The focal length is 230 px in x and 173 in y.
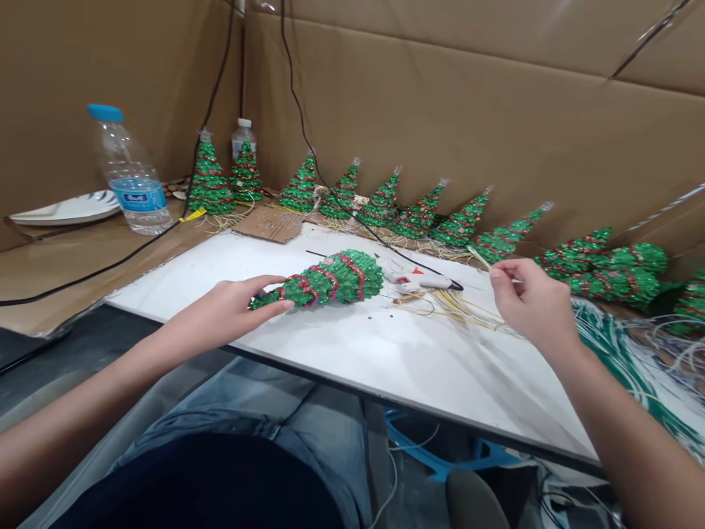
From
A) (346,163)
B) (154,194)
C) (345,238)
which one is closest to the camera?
(154,194)

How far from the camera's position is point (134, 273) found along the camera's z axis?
277mm

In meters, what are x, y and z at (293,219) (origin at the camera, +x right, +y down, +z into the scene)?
(-0.143, -0.142, 0.535)

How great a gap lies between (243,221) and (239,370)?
0.385 meters

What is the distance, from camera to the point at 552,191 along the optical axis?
67.2cm

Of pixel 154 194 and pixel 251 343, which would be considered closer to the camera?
pixel 251 343

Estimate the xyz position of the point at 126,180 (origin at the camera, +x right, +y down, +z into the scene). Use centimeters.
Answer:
(-33.0, -16.4, 29.1)

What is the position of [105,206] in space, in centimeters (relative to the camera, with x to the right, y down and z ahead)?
(-46.6, -14.7, 37.0)

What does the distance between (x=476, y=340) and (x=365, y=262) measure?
0.228 meters

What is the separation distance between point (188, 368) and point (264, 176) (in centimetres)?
70.6

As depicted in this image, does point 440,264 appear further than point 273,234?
Yes

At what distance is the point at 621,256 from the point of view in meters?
0.647

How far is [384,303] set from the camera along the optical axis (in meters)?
0.383

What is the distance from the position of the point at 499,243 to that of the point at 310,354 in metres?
0.547

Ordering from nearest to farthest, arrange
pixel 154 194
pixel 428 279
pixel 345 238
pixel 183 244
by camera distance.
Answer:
pixel 154 194 < pixel 183 244 < pixel 428 279 < pixel 345 238

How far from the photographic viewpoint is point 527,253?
0.709 m

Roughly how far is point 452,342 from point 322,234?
14.20 inches

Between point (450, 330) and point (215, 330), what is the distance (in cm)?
32.5

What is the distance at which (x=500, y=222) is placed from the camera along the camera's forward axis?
670 millimetres

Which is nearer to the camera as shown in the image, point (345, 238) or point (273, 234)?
point (273, 234)

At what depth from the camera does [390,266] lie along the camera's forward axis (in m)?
0.446

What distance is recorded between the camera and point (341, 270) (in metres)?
0.292

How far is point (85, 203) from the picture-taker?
1.158ft
